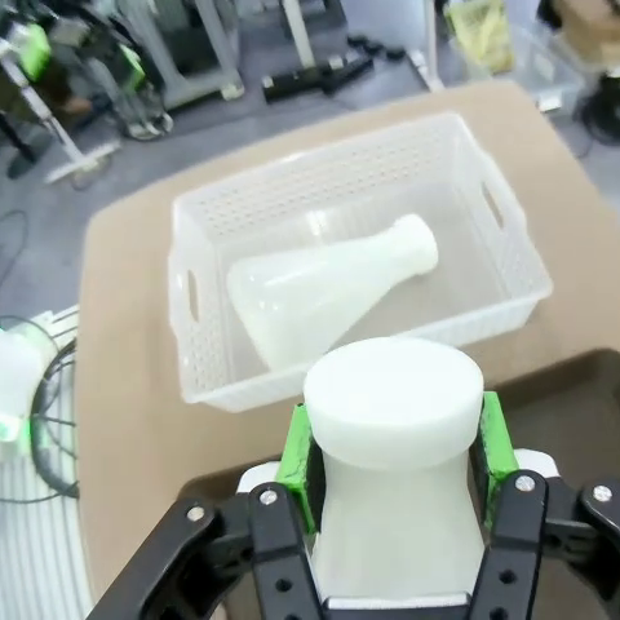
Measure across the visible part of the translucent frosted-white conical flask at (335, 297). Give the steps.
Real size ~ 18.6 cm
Endpoints: (242, 323), (426, 273)
Apparent size = sqrt((426 - 242)**2 + (323 - 273)**2) = 191 px
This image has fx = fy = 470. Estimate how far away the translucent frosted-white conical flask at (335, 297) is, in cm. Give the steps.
Distance from the camera = focal length * real size / apparent size = 470 * 18.6 / 191 = 45.8 cm
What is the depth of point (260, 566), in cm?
8.0
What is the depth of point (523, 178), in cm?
50.3
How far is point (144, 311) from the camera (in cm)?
54.4
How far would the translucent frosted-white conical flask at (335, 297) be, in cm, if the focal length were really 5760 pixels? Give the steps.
Distance from the camera = focal length * real size / apparent size = 5760 * 18.6 / 191 = 560.9 cm
